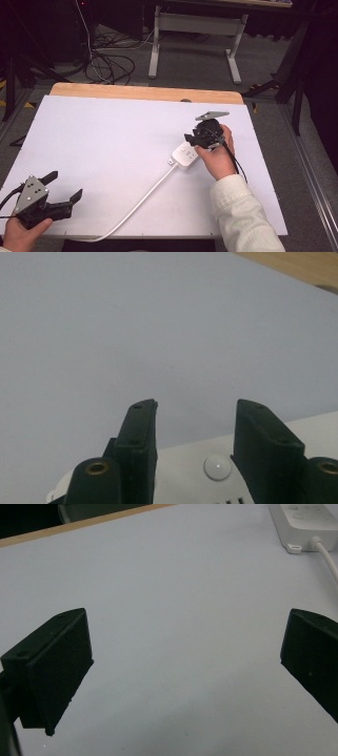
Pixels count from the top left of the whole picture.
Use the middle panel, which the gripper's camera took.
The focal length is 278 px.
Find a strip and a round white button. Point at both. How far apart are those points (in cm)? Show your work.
Strip: at (324, 439), depth: about 15.6 cm
Round white button: at (217, 466), depth: about 14.9 cm
Gap in the image plane: about 6.4 cm
Depth gap = 15.6 - 14.9 = 0.7 cm
Total distance = sqrt(gap in the image plane^2 + depth gap^2) = sqrt(6.4^2 + 0.7^2) = 6.4 cm
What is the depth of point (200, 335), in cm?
23.4
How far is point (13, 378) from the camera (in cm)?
21.5
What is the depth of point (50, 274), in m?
0.28
